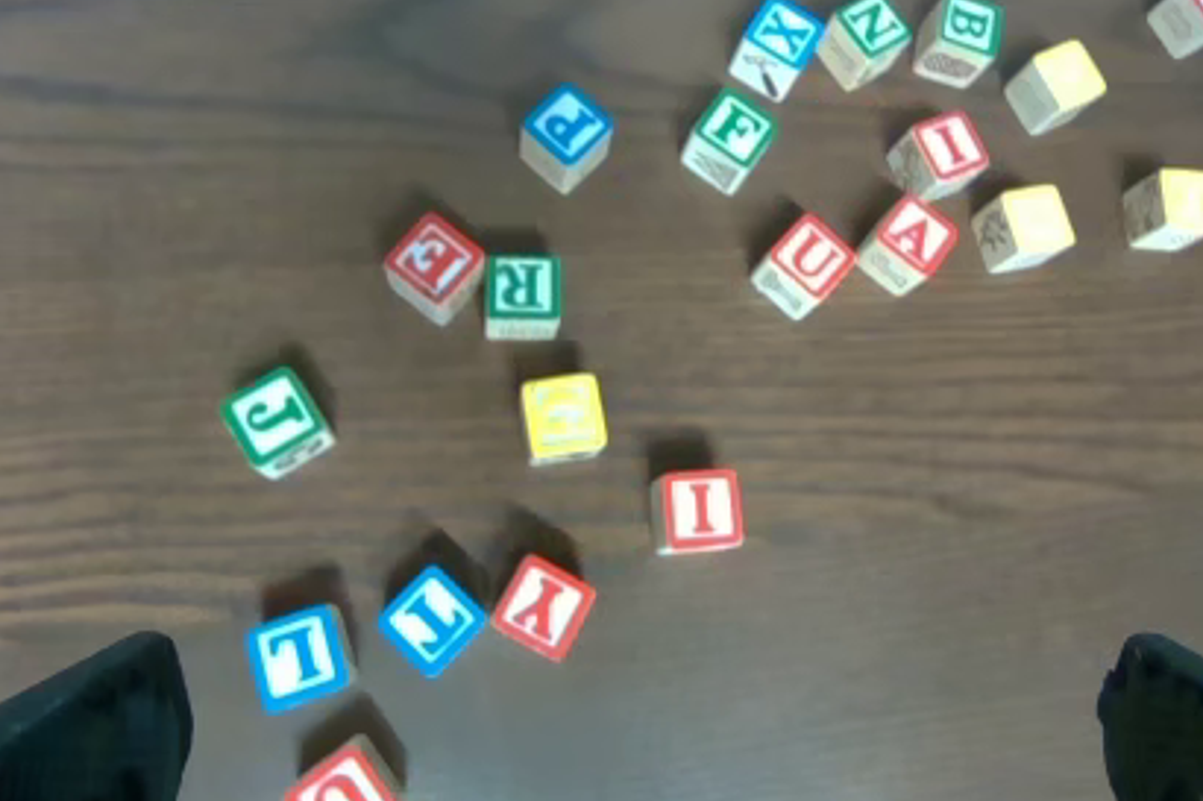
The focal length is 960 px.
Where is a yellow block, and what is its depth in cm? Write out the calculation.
Pixel: (561, 406)
Opposite edges: (557, 376), (571, 460)
Apparent size = sqrt((571 - 557)^2 + (460 - 376)^2) = 85 px
Physical size ≈ 3.4 cm
Distance = focal length * physical size / apparent size = 960 * 3.4 / 85 = 38.4 cm
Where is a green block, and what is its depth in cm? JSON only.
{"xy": [972, 16], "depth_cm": 46.0}
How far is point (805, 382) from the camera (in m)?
0.432
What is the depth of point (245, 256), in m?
0.406
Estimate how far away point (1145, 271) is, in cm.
47.6
